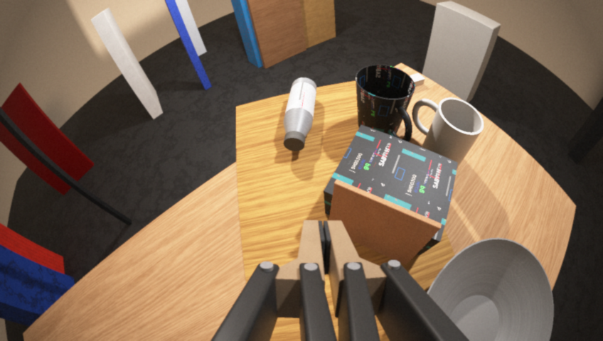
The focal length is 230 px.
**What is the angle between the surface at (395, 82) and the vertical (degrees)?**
5

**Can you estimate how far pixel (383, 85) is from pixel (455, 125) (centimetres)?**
12.8

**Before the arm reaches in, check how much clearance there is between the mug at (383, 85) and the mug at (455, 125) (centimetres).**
0.9

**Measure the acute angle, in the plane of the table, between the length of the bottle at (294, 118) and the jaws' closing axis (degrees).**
85

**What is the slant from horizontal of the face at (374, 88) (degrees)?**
85

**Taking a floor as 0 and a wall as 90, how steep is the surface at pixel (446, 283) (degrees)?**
41

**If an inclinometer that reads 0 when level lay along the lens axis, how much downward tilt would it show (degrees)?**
56

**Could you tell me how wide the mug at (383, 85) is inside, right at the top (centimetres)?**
8.1

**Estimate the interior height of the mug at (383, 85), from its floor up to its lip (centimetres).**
8.5

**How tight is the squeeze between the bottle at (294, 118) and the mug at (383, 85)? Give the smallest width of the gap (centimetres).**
6.8

